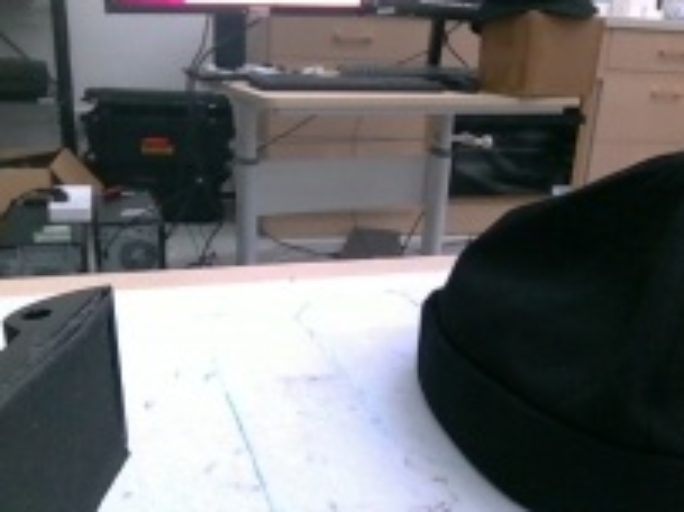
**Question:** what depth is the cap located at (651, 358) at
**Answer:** roughly 0.23 m

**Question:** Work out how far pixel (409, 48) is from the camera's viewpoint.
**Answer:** roughly 2.70 m

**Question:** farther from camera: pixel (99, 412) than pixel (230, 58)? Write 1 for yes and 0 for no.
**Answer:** 0

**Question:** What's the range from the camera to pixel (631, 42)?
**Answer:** roughly 2.92 m

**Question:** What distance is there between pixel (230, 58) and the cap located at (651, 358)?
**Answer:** roughly 1.75 m

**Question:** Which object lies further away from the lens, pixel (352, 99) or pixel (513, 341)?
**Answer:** pixel (352, 99)

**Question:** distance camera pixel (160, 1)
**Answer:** roughly 1.66 m

